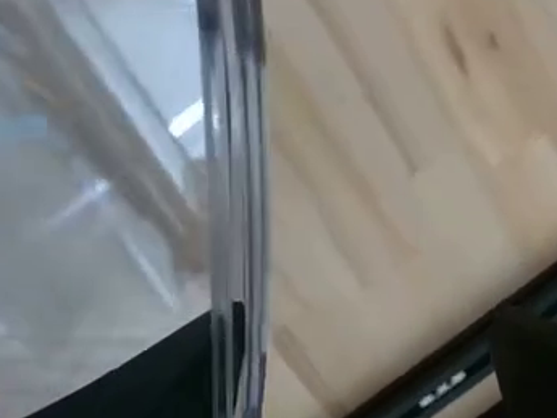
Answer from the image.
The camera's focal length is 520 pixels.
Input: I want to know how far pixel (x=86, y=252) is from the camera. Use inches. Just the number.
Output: 10.5
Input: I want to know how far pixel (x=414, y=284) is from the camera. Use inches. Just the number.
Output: 11.4
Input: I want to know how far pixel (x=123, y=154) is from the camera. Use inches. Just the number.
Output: 10.2
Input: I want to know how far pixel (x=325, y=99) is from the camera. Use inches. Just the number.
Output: 10.5
